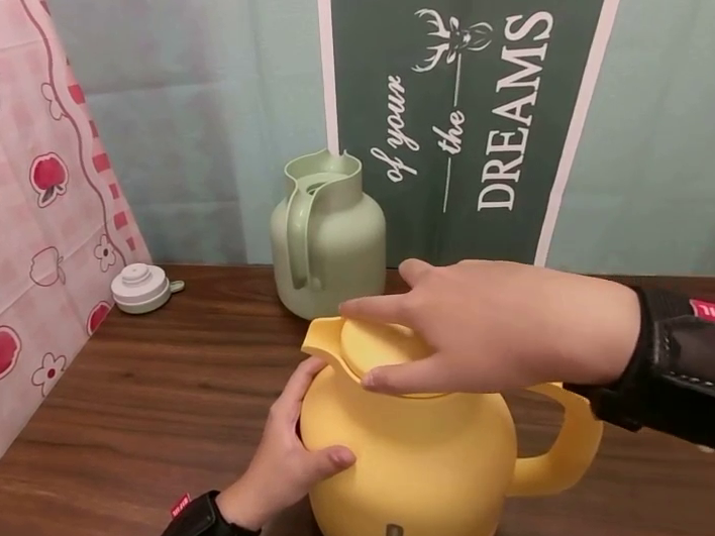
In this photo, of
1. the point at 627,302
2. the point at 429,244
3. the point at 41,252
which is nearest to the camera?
the point at 627,302

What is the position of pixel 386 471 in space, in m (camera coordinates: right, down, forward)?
(0.016, 0.140, 0.311)

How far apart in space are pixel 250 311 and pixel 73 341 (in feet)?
0.842

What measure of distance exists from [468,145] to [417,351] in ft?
1.452

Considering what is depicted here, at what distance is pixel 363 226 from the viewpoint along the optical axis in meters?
0.602

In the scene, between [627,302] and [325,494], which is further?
[325,494]

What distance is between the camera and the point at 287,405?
1.234 feet

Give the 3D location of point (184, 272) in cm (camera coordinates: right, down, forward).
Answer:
(-29.5, 1.1, 76.6)

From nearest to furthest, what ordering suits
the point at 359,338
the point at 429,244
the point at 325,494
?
the point at 359,338 → the point at 325,494 → the point at 429,244

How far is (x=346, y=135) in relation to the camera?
659 mm

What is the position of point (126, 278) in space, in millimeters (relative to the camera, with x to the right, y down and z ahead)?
(-354, 20, 672)

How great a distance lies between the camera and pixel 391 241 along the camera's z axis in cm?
75.9

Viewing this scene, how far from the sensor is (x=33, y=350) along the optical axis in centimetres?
54.5

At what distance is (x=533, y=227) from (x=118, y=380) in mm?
637

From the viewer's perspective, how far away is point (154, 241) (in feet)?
2.542

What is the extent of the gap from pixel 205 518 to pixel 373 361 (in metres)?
0.185

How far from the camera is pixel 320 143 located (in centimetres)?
65.5

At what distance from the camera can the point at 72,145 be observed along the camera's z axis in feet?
1.885

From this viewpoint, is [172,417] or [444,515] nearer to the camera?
[444,515]

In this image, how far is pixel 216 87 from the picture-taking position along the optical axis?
0.575 m

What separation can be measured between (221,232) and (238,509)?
1.686ft

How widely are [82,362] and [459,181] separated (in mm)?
603

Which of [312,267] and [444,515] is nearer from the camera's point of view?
[444,515]
